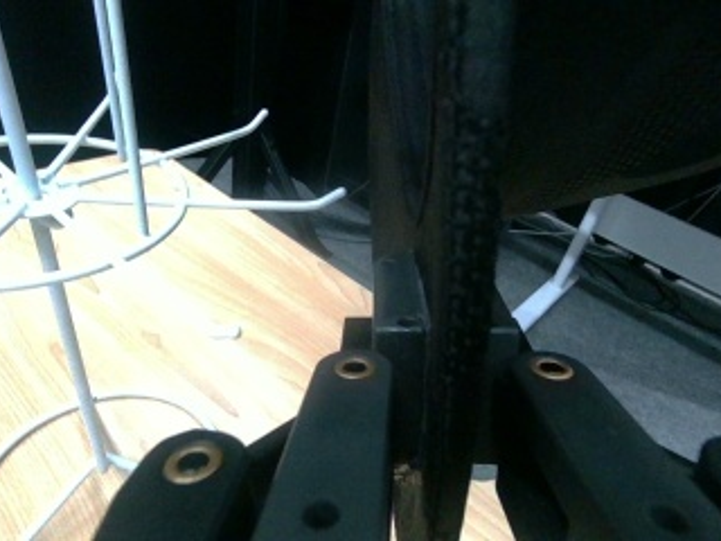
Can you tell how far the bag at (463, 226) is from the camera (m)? Approx. 0.052 metres.
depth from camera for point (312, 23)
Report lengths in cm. Approx. 139.8 centimetres.
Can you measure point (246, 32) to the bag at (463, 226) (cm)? Approx. 148.8 centimetres.
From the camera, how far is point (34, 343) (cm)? Approx. 37.0 centimetres.
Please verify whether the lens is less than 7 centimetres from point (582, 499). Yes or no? Yes.
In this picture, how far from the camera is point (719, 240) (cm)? Approx. 136.3 centimetres.
